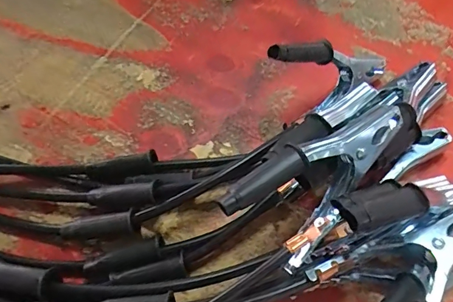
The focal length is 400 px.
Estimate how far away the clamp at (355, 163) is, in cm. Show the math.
Opposite edges: (219, 202), (400, 104)
Actual span ≈ 14.4 cm
Apparent span = √((400 - 219)² + (202 - 104)²) = 206 px
Depth = focal length · actual span / apparent span = 400 · 14.4 / 206 = 28.0 cm
